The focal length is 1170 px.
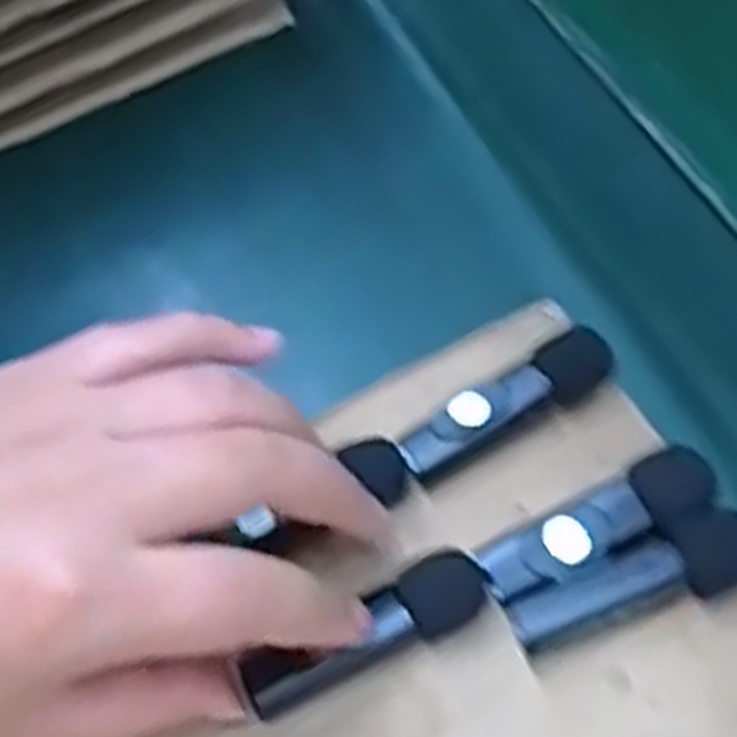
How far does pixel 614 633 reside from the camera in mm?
317

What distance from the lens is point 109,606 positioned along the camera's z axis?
0.25m

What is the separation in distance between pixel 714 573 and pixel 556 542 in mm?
38

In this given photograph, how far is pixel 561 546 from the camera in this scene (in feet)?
1.02

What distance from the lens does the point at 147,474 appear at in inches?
10.43

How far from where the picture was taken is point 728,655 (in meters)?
0.31

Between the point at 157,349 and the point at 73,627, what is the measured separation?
2.86 inches

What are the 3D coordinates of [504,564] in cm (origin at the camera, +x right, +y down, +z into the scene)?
(3.4, 4.8, 31.6)

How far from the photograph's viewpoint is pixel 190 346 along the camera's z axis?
0.977 feet

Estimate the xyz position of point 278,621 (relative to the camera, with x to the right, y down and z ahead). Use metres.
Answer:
(-0.021, 0.055, 0.274)

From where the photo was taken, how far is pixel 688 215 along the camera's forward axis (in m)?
0.41

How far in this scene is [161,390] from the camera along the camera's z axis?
0.28m

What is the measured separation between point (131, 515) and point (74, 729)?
0.06 m

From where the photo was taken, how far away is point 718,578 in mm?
307

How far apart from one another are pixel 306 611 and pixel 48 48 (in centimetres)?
25.4

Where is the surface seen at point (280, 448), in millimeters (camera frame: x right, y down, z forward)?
(-21, 18, 279)
